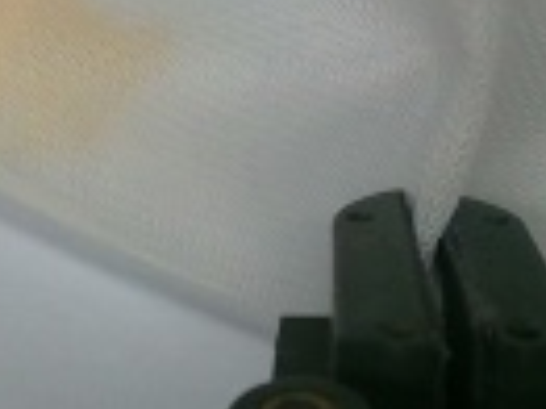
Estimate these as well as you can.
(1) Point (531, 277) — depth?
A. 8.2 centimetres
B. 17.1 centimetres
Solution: A.
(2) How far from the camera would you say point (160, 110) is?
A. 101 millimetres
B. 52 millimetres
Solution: A.
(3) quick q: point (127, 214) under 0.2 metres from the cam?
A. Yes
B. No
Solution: A.
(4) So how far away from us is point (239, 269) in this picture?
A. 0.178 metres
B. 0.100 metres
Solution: B.
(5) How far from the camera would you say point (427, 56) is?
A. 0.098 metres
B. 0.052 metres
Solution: A.
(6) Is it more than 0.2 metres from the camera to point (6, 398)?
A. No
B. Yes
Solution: A.
